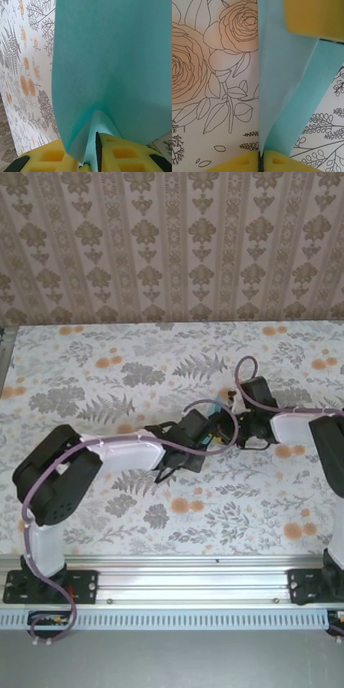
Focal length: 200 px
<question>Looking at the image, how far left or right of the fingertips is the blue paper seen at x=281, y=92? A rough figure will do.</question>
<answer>1 cm to the right</answer>
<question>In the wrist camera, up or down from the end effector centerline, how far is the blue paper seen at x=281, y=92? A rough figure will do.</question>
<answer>3 cm up</answer>
